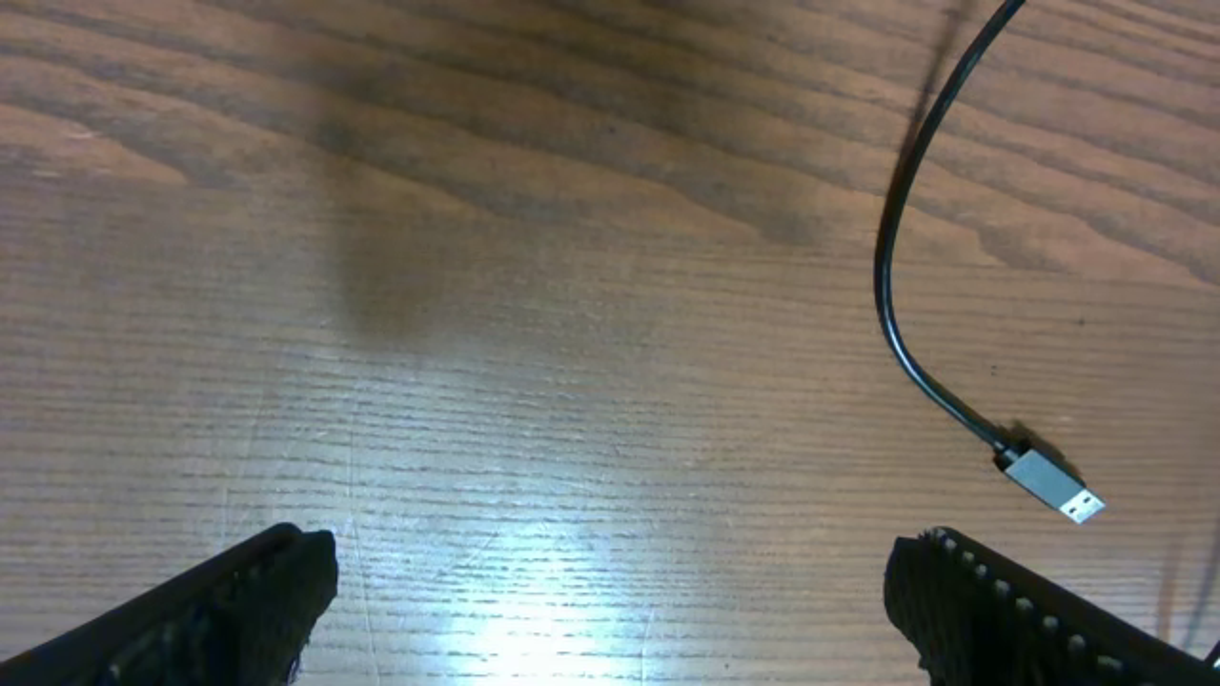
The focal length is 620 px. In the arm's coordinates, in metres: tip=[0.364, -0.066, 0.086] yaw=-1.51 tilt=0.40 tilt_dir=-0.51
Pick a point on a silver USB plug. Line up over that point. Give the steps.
Silver USB plug: pixel (1053, 484)
Spot straight below the gripper: (542, 419)
Gap right in the image ≈ 0.179 m
Gap up in the image ≈ -0.030 m
Image right, in the arm's axes = (cos(yaw), sin(yaw)) = (cos(-1.51), sin(-1.51)) = (0.061, -0.998)
Image up, in the arm's axes = (-sin(yaw), cos(yaw)) = (0.998, 0.061)
Move = gap right × image right + gap up × image up = 0.179 × (0.061, -0.998) + (-0.030) × (0.998, 0.061) = (-0.019, -0.180) m
Goal = tip + move = (0.364, -0.066) + (-0.019, -0.180) = (0.345, -0.246) m
Length of the move = √((-0.019)² + (-0.180)²) = 0.181 m
Lined up before moving (within 0.02 m)? 0.181 ≥ 0.02, so no
